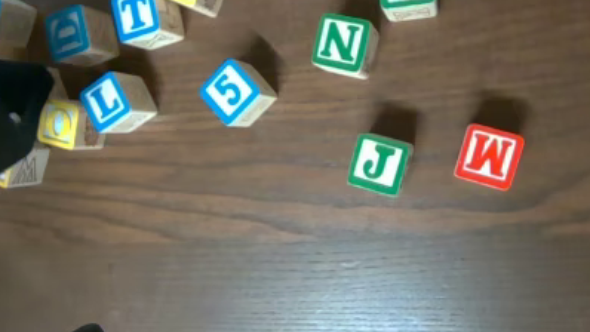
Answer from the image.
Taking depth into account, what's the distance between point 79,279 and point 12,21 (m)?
Around 0.192 metres.

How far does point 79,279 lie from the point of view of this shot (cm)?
Around 37.8 centimetres.

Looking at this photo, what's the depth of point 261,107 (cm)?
Around 31.0 centimetres.

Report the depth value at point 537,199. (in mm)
Around 269 millimetres.

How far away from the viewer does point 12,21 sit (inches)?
Around 14.2 inches.

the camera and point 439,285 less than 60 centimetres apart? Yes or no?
Yes.

